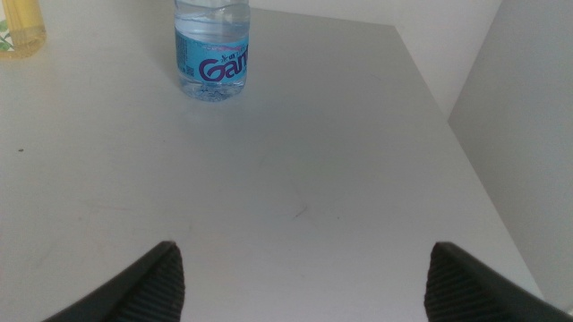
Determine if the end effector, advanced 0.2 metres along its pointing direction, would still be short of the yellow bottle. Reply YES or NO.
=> YES
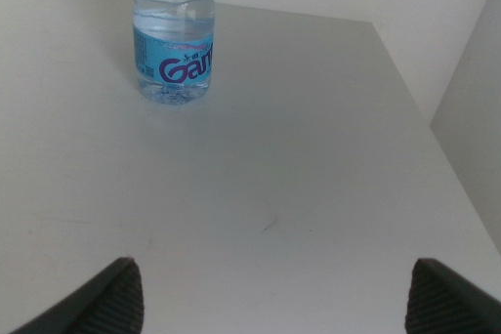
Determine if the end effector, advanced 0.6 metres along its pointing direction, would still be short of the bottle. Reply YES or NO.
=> NO
